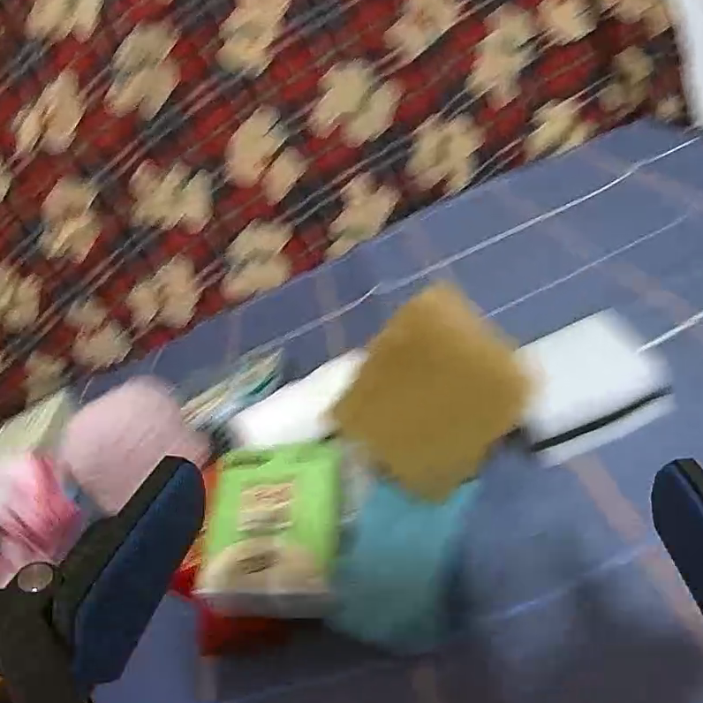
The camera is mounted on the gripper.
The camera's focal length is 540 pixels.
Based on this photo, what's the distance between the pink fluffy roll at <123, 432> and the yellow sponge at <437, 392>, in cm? 15.0 cm
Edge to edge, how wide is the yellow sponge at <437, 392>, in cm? 5.8 cm
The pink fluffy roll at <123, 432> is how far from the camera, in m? 0.220 m
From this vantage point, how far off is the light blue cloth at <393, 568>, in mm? 174 mm
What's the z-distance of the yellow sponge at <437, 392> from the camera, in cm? 19.2 cm
